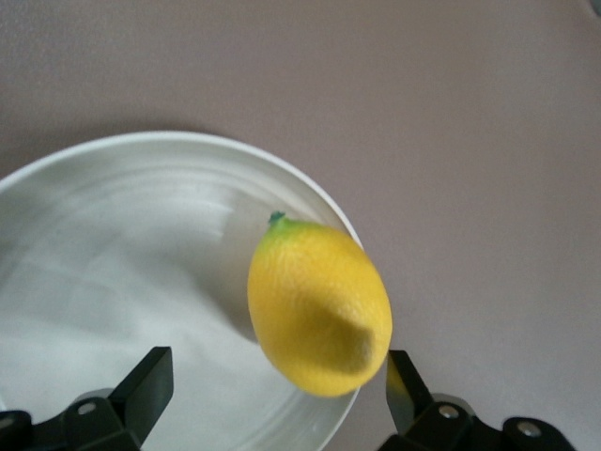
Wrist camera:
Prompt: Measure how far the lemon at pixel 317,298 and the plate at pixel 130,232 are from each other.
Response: 8.4 cm

